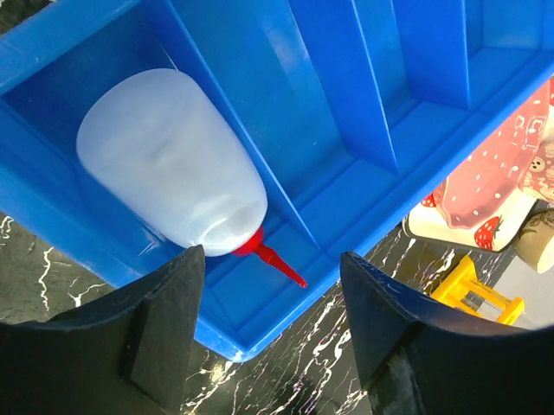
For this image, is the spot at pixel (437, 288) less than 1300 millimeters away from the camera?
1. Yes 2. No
1
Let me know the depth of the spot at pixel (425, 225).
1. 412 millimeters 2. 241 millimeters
1
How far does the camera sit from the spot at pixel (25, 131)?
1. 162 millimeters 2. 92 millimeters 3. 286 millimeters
1
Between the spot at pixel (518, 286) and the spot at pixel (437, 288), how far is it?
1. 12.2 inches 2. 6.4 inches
1
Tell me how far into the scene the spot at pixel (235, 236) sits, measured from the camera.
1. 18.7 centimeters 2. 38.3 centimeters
1
